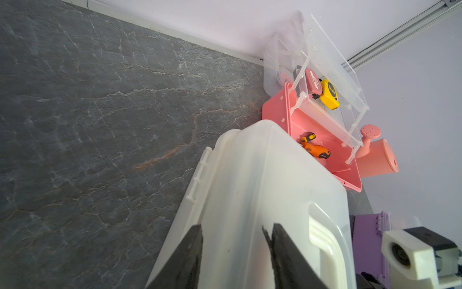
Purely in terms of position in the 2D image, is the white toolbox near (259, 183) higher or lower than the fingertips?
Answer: Higher.
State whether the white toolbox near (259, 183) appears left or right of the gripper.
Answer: Right.
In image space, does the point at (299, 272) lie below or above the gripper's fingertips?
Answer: Below.
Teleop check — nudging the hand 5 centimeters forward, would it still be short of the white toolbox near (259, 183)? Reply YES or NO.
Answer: NO.
